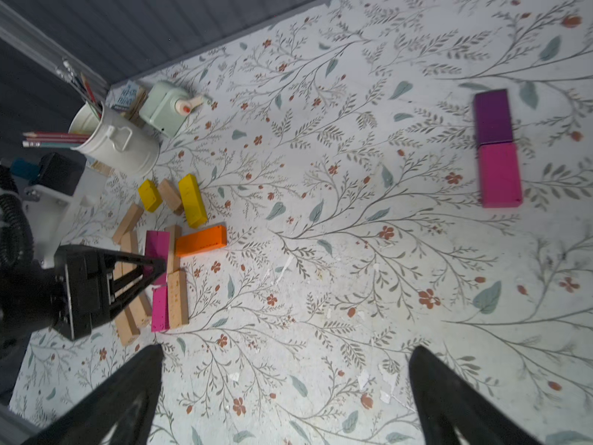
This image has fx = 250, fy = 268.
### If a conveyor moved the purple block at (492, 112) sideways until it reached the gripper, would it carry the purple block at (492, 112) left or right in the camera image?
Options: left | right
left

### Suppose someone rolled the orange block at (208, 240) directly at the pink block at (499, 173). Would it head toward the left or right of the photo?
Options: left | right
right

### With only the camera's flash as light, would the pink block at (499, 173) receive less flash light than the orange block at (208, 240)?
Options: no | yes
no

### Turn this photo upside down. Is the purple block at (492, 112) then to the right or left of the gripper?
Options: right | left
left

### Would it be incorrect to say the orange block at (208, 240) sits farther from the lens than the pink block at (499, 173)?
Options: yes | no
no

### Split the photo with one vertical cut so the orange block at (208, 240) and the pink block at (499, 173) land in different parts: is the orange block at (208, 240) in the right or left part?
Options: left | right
left

